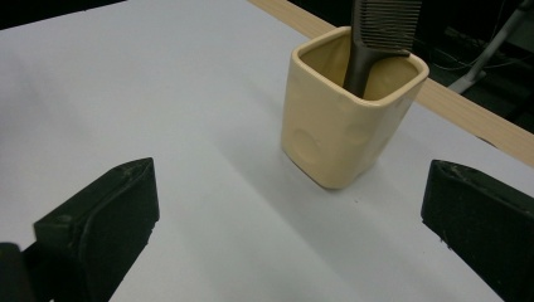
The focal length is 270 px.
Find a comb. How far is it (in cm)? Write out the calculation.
Location: (377, 32)
Opposite edges: (352, 43), (409, 50)
Size in the image = sqrt((409 - 352)^2 + (50 - 43)^2) = 57 px
True size ≈ 4.2 cm
Distance = focal length * true size / size in the image = 270 * 4.2 / 57 = 19.9 cm
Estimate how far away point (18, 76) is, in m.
0.336
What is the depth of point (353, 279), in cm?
20.7
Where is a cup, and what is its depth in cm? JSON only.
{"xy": [343, 116], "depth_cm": 18.2}
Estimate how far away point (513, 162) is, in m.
0.282
